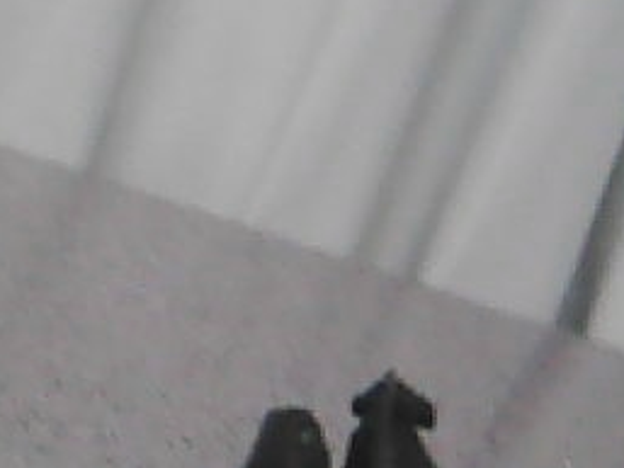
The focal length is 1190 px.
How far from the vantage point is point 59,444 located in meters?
0.382

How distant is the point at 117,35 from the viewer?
0.615m

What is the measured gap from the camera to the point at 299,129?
63.1 cm

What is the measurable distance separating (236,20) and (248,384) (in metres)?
0.234

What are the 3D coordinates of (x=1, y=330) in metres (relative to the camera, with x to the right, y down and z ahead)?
(-0.112, 0.035, 0.441)

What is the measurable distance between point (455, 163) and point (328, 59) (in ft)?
0.343

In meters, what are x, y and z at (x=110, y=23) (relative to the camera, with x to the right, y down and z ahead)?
(-0.103, -0.108, 0.606)

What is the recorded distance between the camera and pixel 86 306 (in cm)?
48.7

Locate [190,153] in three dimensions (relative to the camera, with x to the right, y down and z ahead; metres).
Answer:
(-0.067, -0.044, 0.656)

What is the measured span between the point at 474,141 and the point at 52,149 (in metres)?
0.230

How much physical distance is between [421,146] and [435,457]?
235 mm

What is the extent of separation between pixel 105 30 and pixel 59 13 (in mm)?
25

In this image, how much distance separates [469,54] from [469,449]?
24.8 cm

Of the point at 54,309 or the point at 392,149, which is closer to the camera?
the point at 54,309

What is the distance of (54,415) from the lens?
1.305 ft

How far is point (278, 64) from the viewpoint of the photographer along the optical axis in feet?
2.084

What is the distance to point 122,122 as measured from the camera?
2.135 ft

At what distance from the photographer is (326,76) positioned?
62.2 cm

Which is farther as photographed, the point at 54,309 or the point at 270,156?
the point at 270,156

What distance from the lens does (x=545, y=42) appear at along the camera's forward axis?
63.9cm
